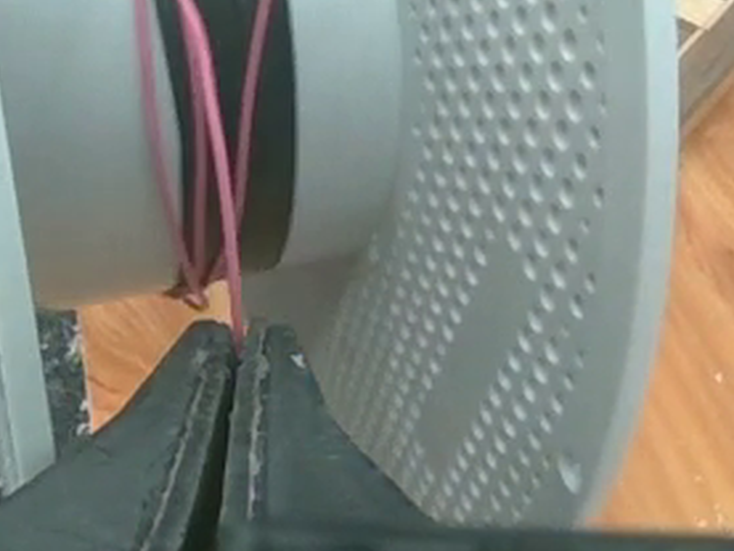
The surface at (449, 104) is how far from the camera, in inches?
6 in.
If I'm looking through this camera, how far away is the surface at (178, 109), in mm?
151 mm.
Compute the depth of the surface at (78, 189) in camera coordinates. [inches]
6 in.
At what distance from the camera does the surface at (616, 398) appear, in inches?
5 in.
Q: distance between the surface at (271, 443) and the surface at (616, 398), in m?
0.04 m.
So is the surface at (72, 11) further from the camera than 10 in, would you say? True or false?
False.
